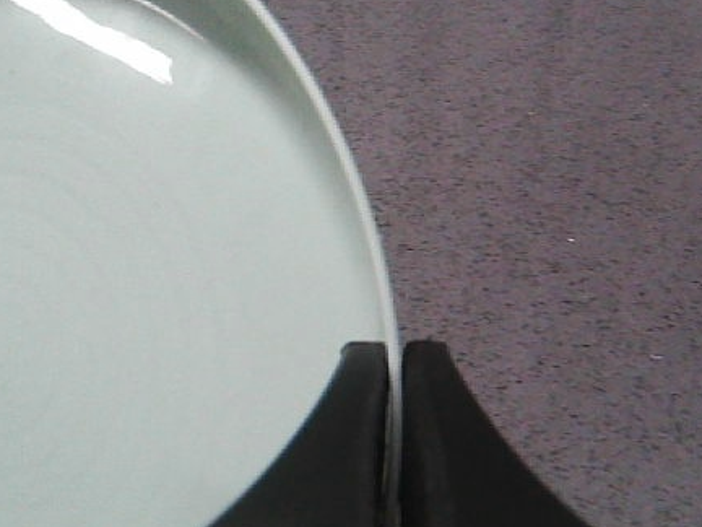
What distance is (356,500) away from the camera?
3.05 inches

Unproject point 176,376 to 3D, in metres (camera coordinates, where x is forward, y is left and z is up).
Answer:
(0.150, 0.032, -0.020)

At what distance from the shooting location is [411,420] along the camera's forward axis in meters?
0.10

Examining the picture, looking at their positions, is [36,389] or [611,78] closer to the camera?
[36,389]

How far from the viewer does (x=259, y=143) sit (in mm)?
146

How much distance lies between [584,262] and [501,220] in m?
0.05

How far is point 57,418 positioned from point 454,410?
9.1 cm

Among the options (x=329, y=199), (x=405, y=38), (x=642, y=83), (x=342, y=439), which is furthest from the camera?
(x=405, y=38)

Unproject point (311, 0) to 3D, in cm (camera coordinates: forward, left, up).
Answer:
(59.1, 3.0, 19.7)

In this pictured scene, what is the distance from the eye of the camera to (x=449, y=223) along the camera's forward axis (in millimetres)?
420

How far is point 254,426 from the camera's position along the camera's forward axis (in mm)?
144

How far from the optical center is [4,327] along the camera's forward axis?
0.527 ft

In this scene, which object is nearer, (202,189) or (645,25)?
(202,189)

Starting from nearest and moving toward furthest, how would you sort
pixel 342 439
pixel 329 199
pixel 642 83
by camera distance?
pixel 342 439
pixel 329 199
pixel 642 83

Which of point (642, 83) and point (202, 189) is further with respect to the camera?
point (642, 83)

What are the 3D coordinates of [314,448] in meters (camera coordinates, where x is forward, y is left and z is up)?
(0.087, 0.004, -0.019)

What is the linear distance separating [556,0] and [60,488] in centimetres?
53.6

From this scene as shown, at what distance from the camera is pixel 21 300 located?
0.16m

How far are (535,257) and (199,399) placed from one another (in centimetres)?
28.0

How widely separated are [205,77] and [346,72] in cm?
38.5

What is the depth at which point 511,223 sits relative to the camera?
1.372 ft

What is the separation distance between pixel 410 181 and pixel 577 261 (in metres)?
0.10

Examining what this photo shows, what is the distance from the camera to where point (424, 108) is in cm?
49.3
